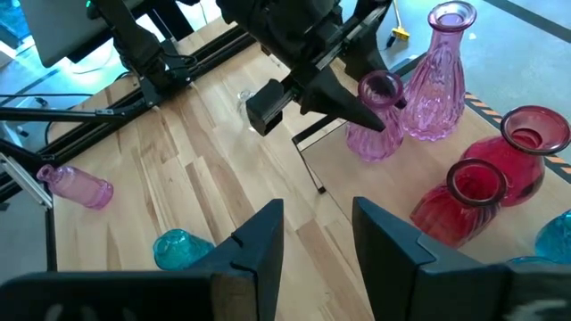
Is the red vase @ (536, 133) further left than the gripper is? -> No
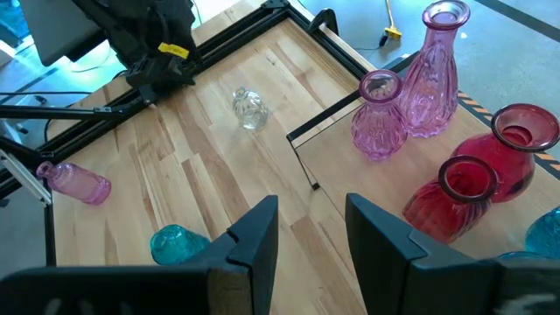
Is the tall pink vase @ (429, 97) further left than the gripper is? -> No
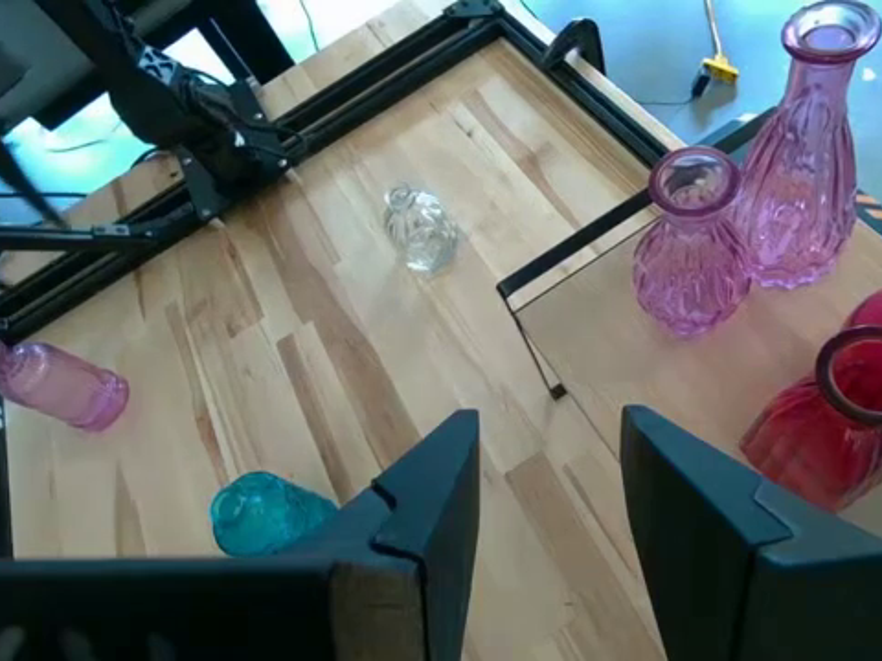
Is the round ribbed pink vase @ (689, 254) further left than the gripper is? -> No
